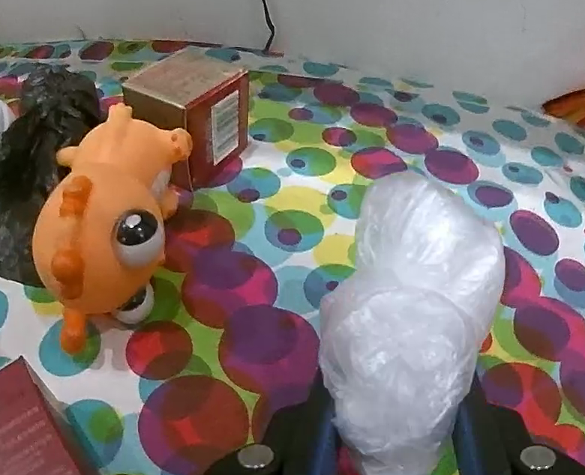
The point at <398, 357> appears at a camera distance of 9 cm.
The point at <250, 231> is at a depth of 19 cm.
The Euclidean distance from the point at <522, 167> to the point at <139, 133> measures 20 cm.
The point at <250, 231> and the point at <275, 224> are 1 cm apart.
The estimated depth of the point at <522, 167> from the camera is 24 cm.
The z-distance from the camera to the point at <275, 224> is 19 cm.
